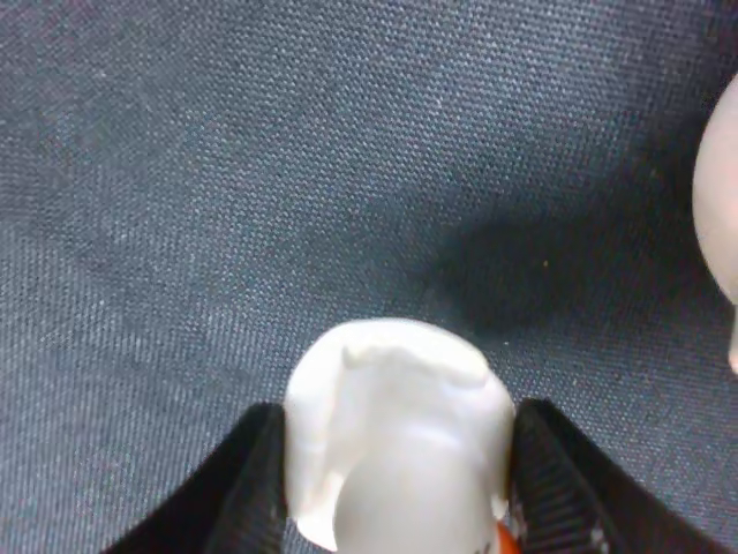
### Does the surface at <495, 192> fall at a range of less than 10 cm from the camera? Reply YES or NO.
NO

### How far does the camera sit from the garlic bulb seen at <398, 433>? No need to be exact.
11 cm

### I'd like the distance from the camera to the surface at <230, 82>. No need to be exact.
18 cm

### How far back from the lens is the surface at <349, 514>? No need to be exact.
10 cm

